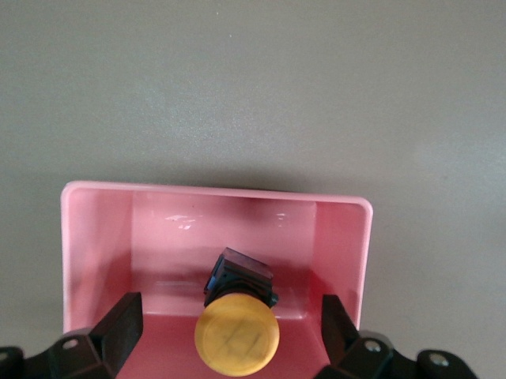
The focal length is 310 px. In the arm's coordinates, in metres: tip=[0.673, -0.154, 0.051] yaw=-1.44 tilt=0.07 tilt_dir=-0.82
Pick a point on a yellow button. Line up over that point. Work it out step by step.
Yellow button: pixel (238, 328)
Where the gripper would land: (234, 301)
Error right in the picture ~ 0.002 m
Error up in the picture ~ 0.001 m
Picture right, in the arm's axes = (cos(yaw), sin(yaw)) = (cos(-1.44), sin(-1.44)) = (0.130, -0.991)
Picture up, in the arm's axes = (-sin(yaw), cos(yaw)) = (0.991, 0.130)
Move = error right * picture right + error up * picture up = 0.002 * (0.130, -0.991) + 0.001 * (0.991, 0.130) = (0.001, -0.002) m
Goal = tip + move = (0.673, -0.154) + (0.001, -0.002) = (0.674, -0.156) m
Length of the move = sqrt(0.001**2 + (-0.002)**2) = 0.002 m
Lined up to begin with (within 0.02 m)? 0.002 < 0.02, so yes
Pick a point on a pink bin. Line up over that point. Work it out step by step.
Pink bin: pixel (152, 240)
Where the gripper would land: (234, 301)
Error right in the picture ~ -0.058 m
Error up in the picture ~ 0.023 m
Picture right, in the arm's axes = (cos(yaw), sin(yaw)) = (cos(-1.44), sin(-1.44)) = (0.130, -0.991)
Picture up, in the arm's axes = (-sin(yaw), cos(yaw)) = (0.991, 0.130)
Move = error right * picture right + error up * picture up = -0.058 * (0.130, -0.991) + 0.023 * (0.991, 0.130) = (0.015, 0.060) m
Goal = tip + move = (0.673, -0.154) + (0.015, 0.060) = (0.688, -0.094) m
Length of the move = sqrt(0.015**2 + 0.060**2) = 0.062 m
Lined up to begin with (within 0.02 m)? 0.062 >= 0.02, so no
